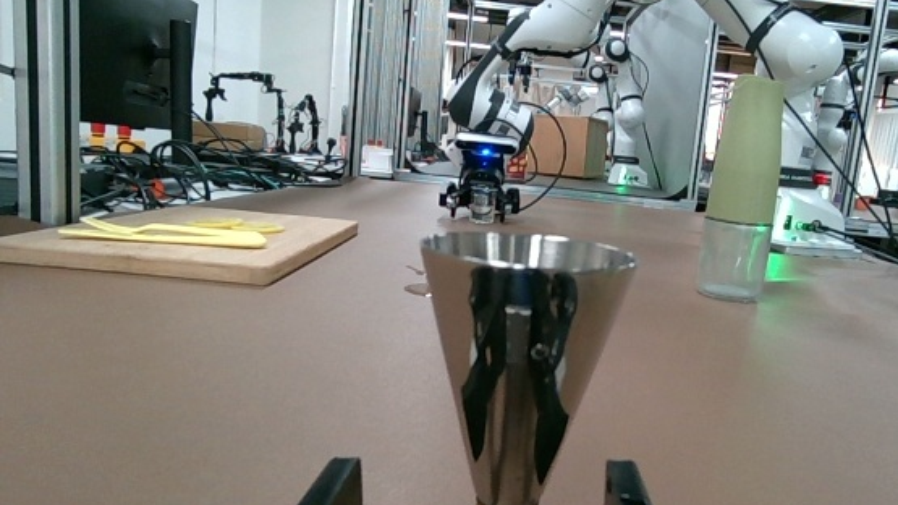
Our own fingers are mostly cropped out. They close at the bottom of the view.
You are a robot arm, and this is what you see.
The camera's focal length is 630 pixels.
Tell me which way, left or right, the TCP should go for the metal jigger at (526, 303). Right
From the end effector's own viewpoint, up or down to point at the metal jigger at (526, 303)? Up
